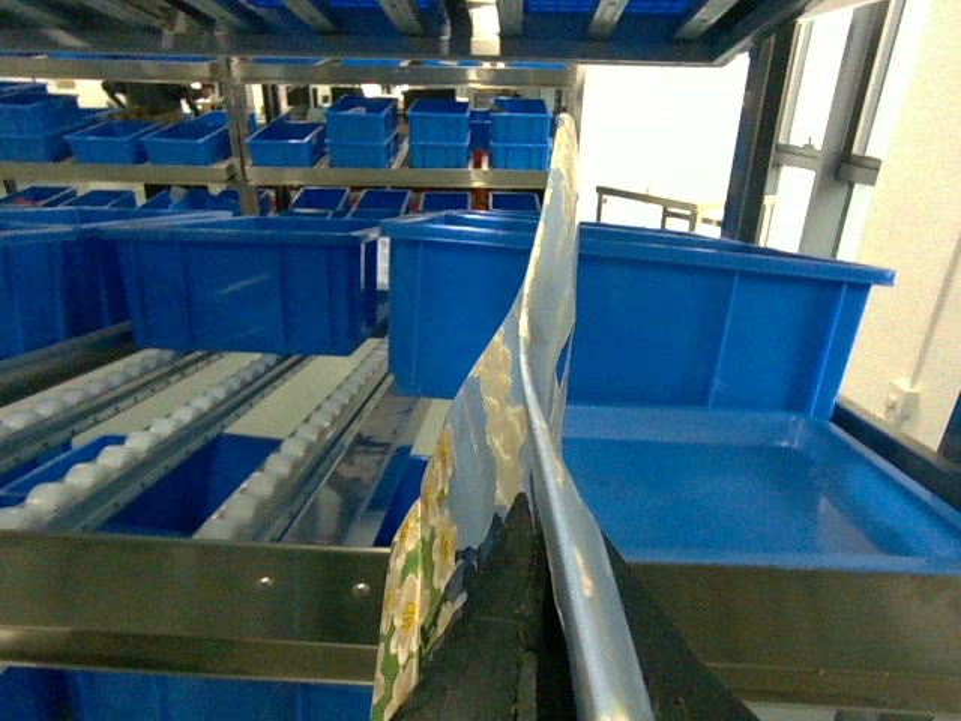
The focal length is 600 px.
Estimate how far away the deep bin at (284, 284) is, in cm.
77.8
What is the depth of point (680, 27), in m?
0.937
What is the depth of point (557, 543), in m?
0.078
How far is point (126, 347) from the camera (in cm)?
80.6
